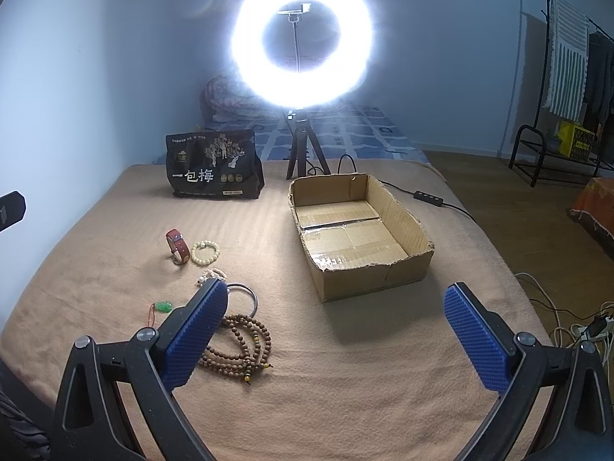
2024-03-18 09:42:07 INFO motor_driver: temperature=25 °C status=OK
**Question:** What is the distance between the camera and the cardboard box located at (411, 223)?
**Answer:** It's roughly 40.8 cm from the lens.

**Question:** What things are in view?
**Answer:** A ring light on a tripod, a black bag, an open cardboard box, bracelets, brown beads, a clothes rack, cables and two blue gripper pads.

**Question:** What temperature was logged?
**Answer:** 25 °C

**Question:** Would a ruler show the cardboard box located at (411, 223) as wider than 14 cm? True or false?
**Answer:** True

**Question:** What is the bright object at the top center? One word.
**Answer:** Light

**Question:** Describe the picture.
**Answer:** A gripper with blue pads reaches over a tan cloth-covered surface holding beads, bracelets, a black bag and an open cardboard box, with a lit ring light behind.

